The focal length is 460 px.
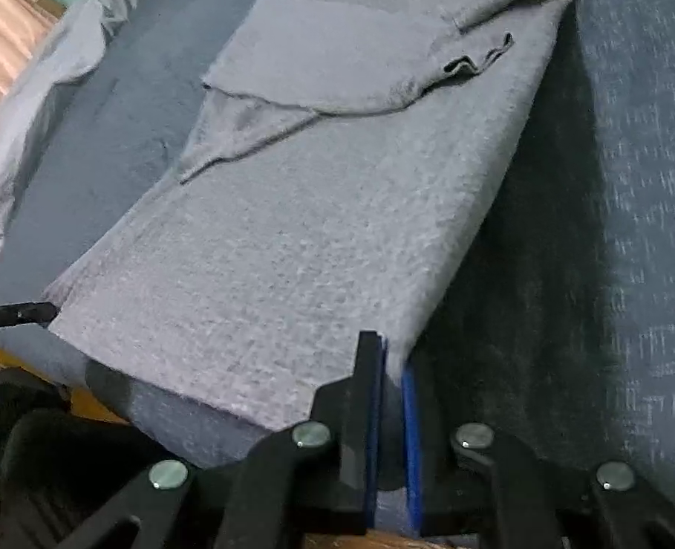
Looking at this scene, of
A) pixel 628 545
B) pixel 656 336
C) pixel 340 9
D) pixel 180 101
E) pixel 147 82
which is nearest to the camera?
pixel 628 545

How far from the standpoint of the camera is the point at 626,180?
0.226m

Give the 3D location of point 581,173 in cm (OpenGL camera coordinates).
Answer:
(15.0, 6.0, -24.7)

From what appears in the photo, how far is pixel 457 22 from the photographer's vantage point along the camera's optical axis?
344 millimetres

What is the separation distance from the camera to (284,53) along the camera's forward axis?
1.621ft

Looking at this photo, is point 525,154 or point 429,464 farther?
point 525,154

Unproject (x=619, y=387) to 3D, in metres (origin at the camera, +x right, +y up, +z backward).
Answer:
(0.136, -0.059, -0.187)

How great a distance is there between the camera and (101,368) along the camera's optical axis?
0.475 meters

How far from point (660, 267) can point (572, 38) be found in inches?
8.33

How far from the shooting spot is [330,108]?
40.4 centimetres

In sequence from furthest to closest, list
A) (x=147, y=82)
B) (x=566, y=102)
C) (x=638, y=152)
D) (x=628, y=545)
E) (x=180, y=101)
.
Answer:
(x=147, y=82) → (x=180, y=101) → (x=566, y=102) → (x=638, y=152) → (x=628, y=545)

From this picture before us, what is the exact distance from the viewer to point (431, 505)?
0.074 meters

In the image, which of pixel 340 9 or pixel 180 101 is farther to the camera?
pixel 180 101

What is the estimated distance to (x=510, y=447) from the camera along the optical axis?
0.082 m

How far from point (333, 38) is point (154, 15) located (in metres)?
0.959

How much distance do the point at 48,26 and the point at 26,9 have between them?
0.537 feet

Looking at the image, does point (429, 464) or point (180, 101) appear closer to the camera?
point (429, 464)

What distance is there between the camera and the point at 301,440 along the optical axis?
0.091m

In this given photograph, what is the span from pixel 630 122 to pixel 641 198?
60mm

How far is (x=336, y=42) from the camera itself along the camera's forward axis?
442mm

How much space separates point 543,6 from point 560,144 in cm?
14.5

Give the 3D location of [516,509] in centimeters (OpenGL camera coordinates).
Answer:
(2.8, -4.0, -6.5)

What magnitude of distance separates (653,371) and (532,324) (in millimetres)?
73
